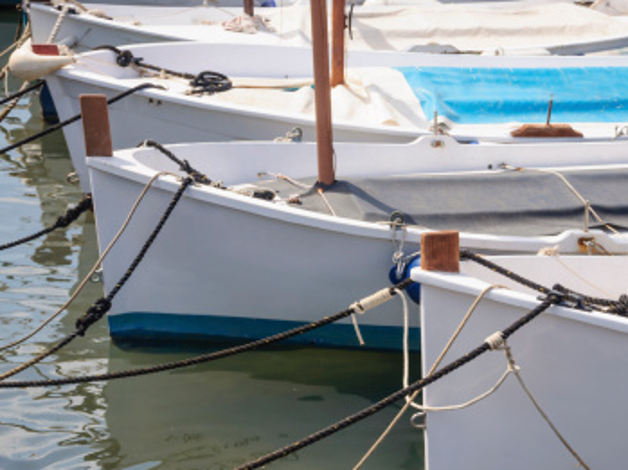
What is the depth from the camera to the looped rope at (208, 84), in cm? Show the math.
Edges: (189, 84), (232, 82)
Physical size across the view ≈ 38.2 cm
Apparent size = √((232 − 189)² + (84 − 82)²) = 43 px
Focal length ≈ 1120 px
Distance from the camera = focal length × physical size / apparent size = 1120 × 38.2 / 43 = 995.0 cm
